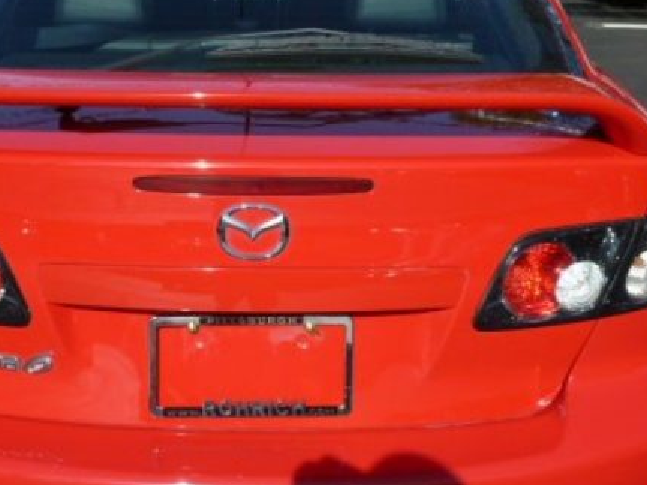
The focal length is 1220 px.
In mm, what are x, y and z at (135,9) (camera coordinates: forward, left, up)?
(2969, 461, 572)

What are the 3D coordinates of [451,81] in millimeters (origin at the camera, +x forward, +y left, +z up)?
(2514, -260, 328)

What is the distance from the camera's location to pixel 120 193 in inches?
83.6

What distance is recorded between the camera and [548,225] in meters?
2.25

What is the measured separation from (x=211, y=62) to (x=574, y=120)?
2.64ft

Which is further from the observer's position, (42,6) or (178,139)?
(42,6)

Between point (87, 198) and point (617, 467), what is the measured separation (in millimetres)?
1091

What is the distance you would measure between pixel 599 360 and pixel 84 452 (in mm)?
993

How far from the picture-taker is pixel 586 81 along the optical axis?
2785 mm

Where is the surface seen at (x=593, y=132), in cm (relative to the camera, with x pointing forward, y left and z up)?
(243, -53, 22)

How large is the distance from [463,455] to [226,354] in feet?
1.54

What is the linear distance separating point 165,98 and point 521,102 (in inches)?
25.4

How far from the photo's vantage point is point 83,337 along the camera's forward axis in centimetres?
221

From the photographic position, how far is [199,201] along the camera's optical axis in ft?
6.96

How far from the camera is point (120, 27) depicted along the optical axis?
9.60 ft

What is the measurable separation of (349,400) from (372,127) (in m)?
0.51

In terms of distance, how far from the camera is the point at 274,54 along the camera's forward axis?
273 cm

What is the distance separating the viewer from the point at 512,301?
7.47ft

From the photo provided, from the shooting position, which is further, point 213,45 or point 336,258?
point 213,45

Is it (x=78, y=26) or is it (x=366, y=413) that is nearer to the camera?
(x=366, y=413)

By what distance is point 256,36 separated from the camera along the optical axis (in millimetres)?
2859
